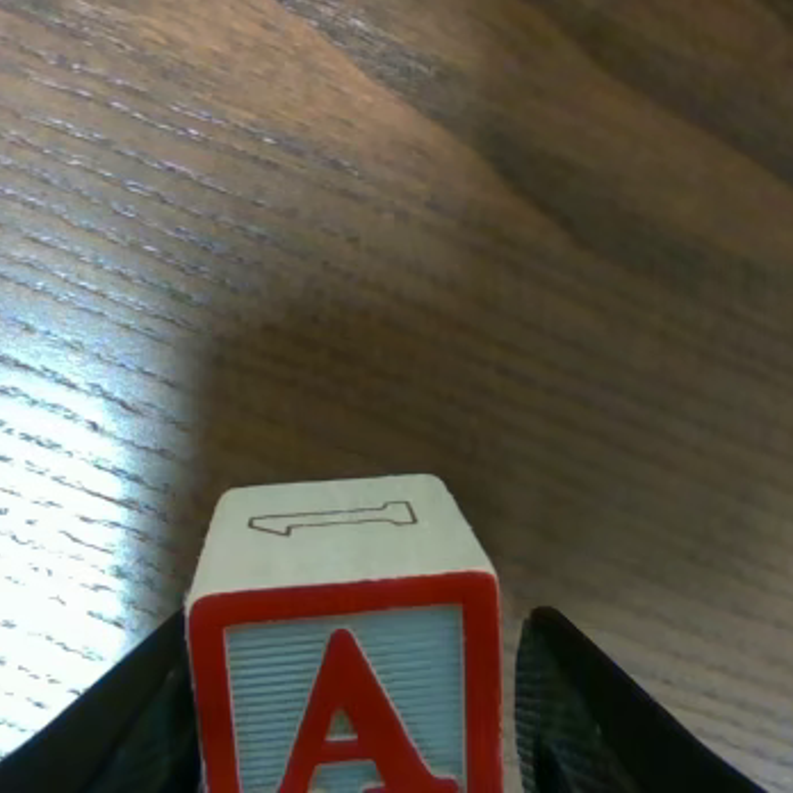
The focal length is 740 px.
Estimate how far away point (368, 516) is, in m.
0.083
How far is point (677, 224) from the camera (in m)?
0.095
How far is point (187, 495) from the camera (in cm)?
9.5
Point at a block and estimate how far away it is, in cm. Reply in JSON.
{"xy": [345, 589], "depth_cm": 6.8}
